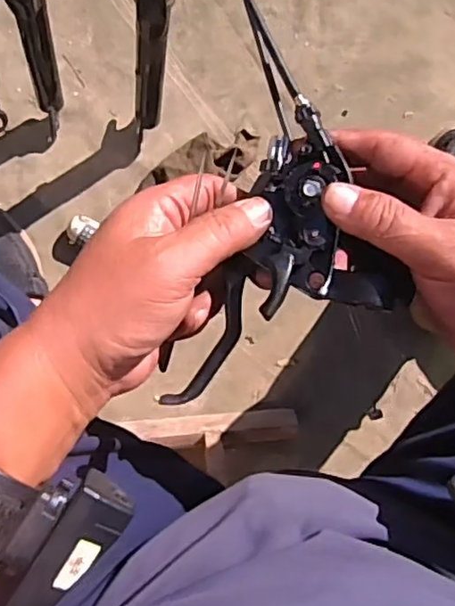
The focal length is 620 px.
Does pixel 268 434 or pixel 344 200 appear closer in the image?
pixel 344 200

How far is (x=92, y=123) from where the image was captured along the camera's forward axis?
2.502ft

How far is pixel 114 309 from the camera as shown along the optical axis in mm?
276

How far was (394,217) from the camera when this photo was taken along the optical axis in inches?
10.87

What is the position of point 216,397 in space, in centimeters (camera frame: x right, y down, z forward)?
(-1.4, 11.6, 79.8)

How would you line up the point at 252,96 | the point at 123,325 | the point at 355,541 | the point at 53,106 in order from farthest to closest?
1. the point at 252,96
2. the point at 53,106
3. the point at 355,541
4. the point at 123,325

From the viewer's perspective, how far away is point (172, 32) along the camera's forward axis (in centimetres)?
77.0

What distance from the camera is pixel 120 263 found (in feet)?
0.914

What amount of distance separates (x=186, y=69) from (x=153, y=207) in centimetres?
53.2

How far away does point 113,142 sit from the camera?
769 mm

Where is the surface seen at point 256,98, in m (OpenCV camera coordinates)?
(0.038, -0.269, 0.788)

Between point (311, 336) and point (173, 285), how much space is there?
0.566m

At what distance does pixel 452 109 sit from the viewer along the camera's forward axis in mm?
828

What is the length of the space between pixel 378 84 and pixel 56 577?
0.736 metres

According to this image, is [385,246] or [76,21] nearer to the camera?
[385,246]

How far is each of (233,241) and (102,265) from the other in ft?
0.200

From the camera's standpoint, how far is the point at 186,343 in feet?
2.610

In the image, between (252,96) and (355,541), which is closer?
(355,541)

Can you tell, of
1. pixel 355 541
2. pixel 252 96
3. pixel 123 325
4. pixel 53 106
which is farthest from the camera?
pixel 252 96

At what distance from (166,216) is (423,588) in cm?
20.3

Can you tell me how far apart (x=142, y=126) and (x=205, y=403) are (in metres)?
0.351

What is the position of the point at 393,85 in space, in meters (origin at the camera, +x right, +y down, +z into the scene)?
(0.229, -0.300, 0.826)

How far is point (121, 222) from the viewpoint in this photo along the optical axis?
0.972ft
